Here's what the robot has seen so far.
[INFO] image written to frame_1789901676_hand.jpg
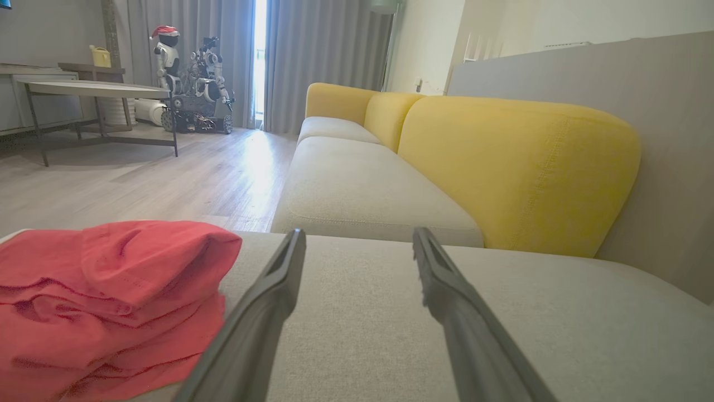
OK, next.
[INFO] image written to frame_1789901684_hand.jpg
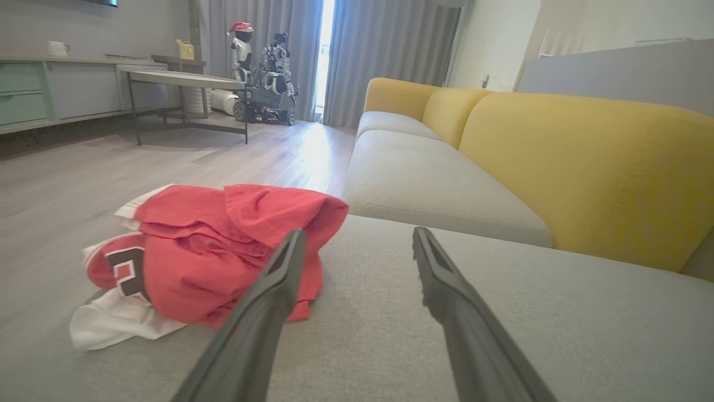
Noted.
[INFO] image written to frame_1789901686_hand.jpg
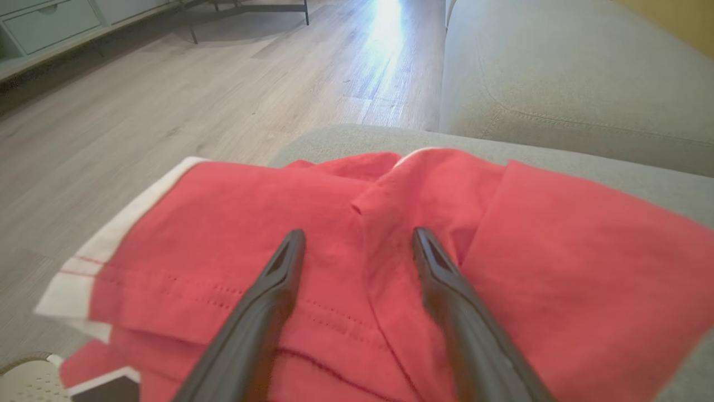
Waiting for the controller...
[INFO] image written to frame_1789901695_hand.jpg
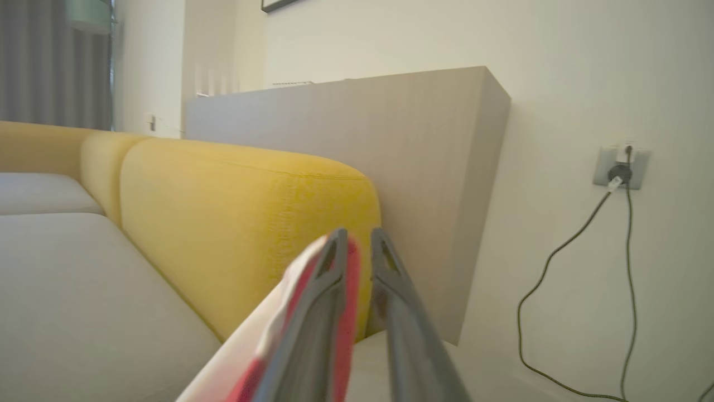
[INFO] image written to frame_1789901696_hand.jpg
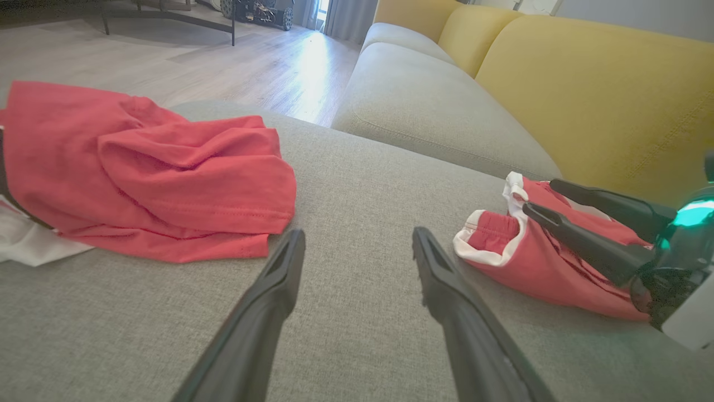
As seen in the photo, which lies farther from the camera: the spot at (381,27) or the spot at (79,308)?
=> the spot at (381,27)
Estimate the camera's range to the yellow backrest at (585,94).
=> ~0.681 m
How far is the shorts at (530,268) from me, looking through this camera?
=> ~0.197 m
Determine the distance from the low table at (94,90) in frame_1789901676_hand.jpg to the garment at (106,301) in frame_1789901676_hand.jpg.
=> ~1.933 m
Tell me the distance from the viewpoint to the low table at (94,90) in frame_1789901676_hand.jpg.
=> ~1.441 m
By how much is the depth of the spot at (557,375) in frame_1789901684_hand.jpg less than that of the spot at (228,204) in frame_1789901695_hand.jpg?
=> 0.270 m
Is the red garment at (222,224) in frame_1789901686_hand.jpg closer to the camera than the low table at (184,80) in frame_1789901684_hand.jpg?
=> yes
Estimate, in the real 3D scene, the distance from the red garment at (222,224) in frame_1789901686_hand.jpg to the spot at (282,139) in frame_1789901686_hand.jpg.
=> ~0.897 m
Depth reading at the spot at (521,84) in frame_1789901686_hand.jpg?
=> ~0.432 m
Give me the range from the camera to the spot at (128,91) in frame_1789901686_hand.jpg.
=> ~1.202 m
